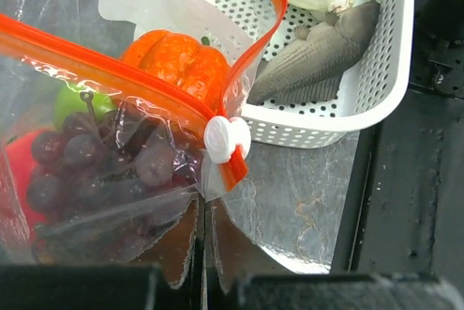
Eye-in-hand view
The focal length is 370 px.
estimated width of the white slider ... 1.6 cm.
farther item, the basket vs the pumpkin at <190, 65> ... The basket.
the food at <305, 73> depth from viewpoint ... 38.0 cm.
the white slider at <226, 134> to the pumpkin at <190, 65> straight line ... 8.8 cm.
